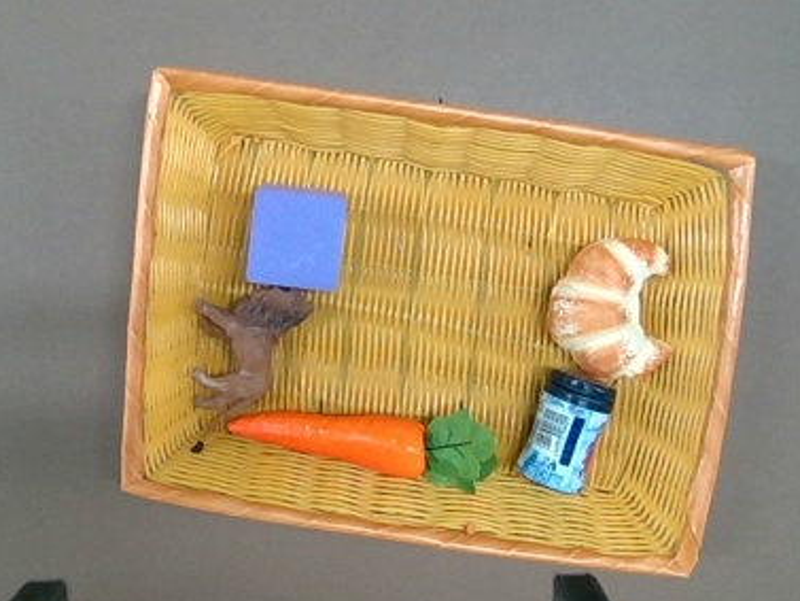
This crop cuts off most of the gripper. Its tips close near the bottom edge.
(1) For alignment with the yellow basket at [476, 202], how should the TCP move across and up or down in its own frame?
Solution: 90 mm to the right / 72 mm up
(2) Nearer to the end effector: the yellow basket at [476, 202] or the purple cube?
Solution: purple cube
